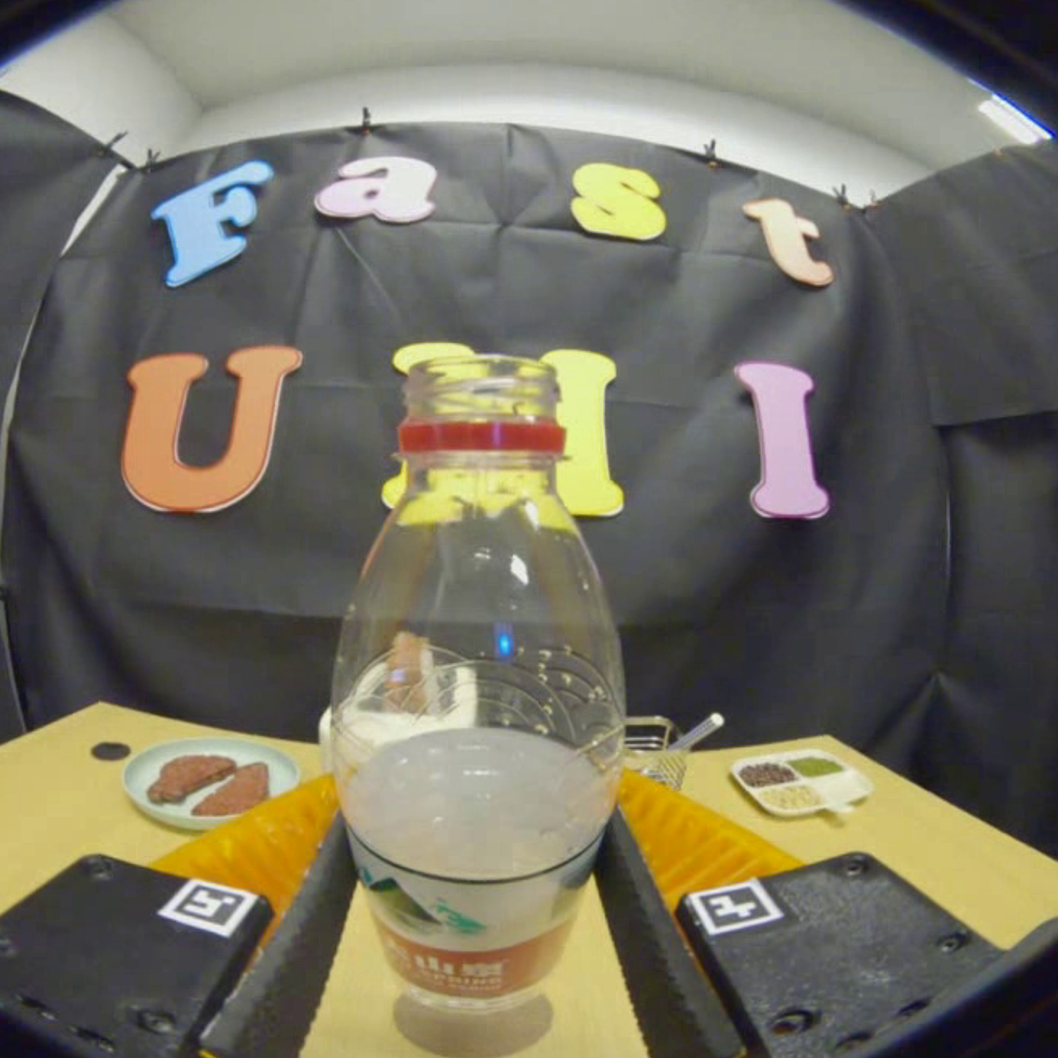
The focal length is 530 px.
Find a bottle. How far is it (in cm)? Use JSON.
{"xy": [479, 685], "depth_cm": 8.8}
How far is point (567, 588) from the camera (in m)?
0.10
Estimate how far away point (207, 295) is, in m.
0.75
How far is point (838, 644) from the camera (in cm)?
75.0
